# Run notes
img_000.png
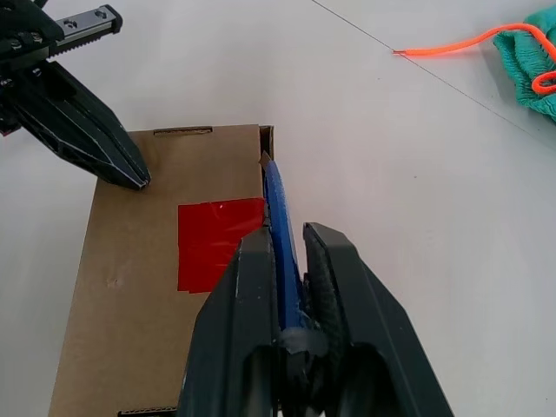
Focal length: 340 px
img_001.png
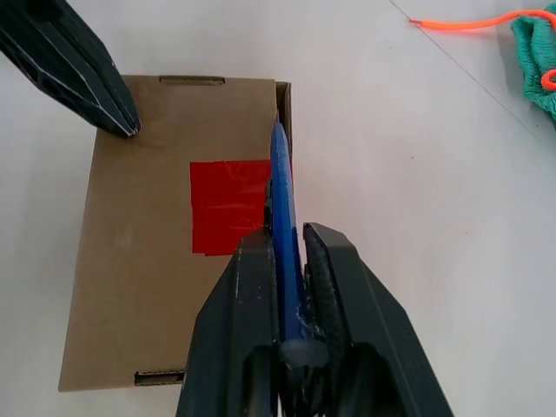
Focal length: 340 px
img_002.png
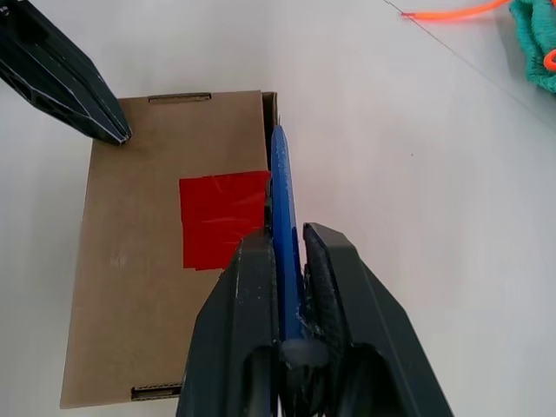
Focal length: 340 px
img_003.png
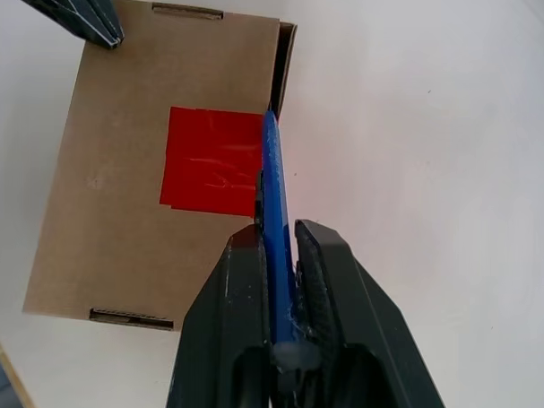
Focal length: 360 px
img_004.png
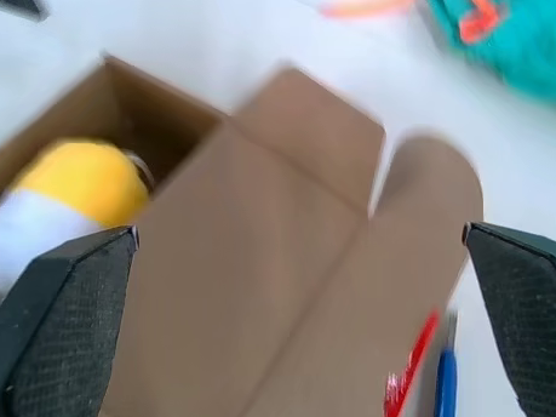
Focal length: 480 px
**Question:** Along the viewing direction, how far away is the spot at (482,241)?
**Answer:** 9.6 cm

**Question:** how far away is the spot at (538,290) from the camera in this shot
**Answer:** 7.5 cm

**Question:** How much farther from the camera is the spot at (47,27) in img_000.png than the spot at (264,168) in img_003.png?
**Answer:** 4.2 cm

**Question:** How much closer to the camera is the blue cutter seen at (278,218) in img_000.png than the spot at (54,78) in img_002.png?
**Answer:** 4.3 cm

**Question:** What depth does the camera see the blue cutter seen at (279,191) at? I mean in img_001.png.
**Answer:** 9.3 cm

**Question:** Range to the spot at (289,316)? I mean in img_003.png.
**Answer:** 6.7 cm

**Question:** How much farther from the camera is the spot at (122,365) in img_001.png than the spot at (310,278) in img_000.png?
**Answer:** 3.4 cm

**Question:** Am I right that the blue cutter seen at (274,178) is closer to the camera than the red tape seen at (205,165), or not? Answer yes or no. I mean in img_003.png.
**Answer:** yes

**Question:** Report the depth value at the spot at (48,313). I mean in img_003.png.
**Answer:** 11.8 cm

